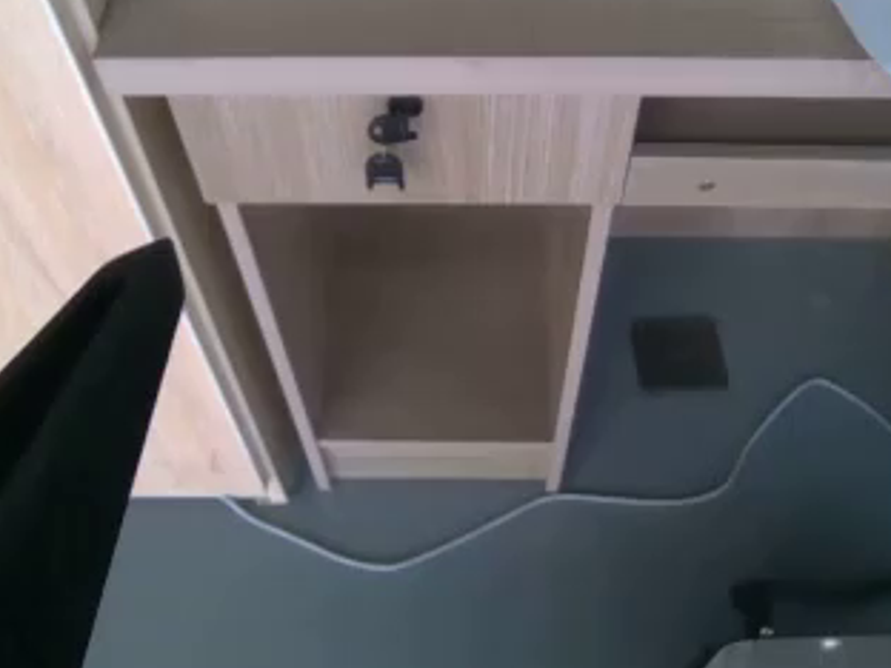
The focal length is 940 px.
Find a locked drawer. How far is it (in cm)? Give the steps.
Position in the image: (278, 147)
Edges: (187, 148), (629, 148)
Apparent span = 629 - 187 = 442 px
True span ≈ 29.7 cm
Depth = focal length × true span / apparent span = 940 × 29.7 / 442 = 63.2 cm
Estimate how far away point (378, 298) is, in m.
1.175
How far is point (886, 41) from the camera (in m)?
0.533
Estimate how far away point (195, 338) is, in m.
0.801
